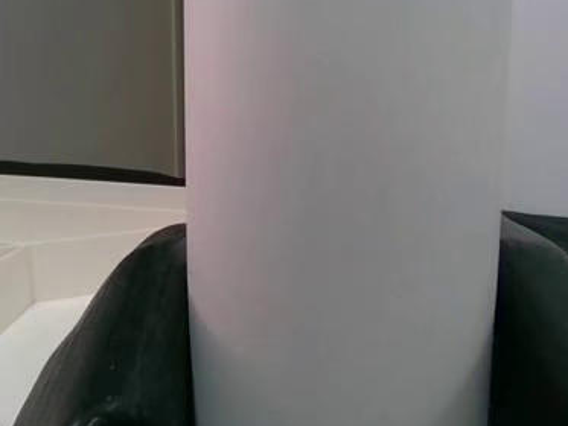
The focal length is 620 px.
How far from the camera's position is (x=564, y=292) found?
2.59 inches

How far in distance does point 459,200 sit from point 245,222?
0.022 m

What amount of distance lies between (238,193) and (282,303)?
0.039 feet

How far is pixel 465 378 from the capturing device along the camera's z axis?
0.066m

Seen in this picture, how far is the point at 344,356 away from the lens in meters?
0.062

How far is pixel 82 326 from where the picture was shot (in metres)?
0.068

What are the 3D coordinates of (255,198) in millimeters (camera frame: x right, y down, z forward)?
(-3, -1, 62)

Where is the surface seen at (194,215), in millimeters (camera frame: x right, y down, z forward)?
(-10, 0, 68)

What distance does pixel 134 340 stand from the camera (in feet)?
0.209

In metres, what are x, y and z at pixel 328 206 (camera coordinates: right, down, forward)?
(0.004, -0.001, 0.060)

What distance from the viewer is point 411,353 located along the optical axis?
0.063m

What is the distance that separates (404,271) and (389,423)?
0.016 m

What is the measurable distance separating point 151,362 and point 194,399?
0.012 meters

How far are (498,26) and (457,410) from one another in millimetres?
40

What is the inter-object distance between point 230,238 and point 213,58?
0.73 inches

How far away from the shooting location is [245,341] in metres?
0.065

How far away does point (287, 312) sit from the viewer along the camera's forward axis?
62 millimetres

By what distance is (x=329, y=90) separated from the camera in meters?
0.059
